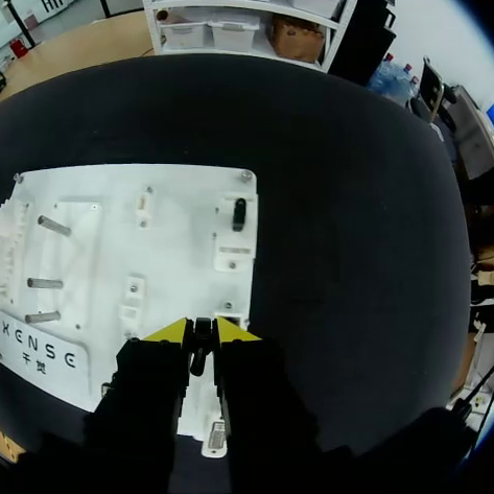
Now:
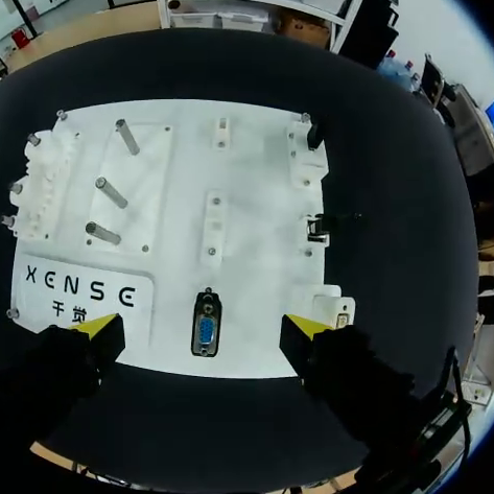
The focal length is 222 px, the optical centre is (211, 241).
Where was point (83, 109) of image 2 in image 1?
[35, 172]
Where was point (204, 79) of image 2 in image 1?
[143, 134]
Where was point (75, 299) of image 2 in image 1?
[37, 354]
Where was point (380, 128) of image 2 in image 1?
[353, 170]
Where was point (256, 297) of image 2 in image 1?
hidden
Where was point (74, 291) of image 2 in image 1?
[35, 348]
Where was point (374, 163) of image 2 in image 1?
[335, 221]
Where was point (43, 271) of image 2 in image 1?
[13, 328]
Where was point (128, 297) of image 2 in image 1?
[71, 360]
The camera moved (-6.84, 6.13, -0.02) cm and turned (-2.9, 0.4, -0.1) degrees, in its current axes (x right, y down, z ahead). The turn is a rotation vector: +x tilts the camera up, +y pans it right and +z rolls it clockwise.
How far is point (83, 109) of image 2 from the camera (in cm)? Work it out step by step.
Match in image 1: (35, 172)
Lens distortion: too large to triangulate
Depth ≈ 19.9 cm
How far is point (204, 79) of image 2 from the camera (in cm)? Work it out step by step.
Match in image 1: (143, 134)
Lens distortion: too large to triangulate
Depth ≈ 21.1 cm
